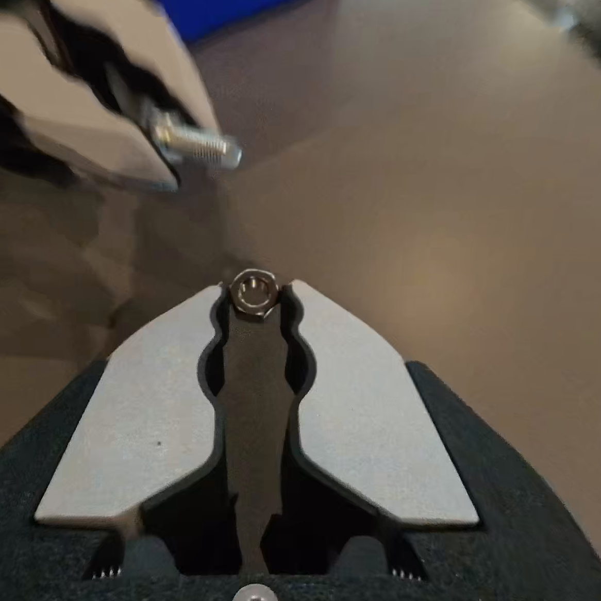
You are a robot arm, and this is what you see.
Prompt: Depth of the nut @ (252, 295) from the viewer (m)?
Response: 0.144 m or so.

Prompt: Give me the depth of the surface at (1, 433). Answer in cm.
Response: The surface at (1, 433) sits about 17.7 cm away.

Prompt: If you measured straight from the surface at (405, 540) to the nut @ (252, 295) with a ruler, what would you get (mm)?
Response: I get 97 mm.

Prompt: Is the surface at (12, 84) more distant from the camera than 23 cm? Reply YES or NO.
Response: NO

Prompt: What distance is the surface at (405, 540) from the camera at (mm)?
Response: Roughly 60 mm from the viewpoint.

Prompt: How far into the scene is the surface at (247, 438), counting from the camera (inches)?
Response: I'd estimate 7.8 in.

